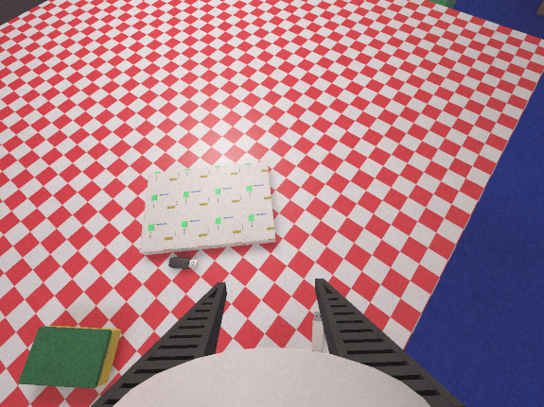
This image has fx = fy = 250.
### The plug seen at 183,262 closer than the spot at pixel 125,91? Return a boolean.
True

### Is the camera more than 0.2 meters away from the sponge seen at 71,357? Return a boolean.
True

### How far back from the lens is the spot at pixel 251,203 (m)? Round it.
0.41

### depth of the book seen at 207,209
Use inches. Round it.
16

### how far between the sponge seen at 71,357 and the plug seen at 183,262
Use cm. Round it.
17

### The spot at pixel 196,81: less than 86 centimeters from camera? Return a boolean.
True

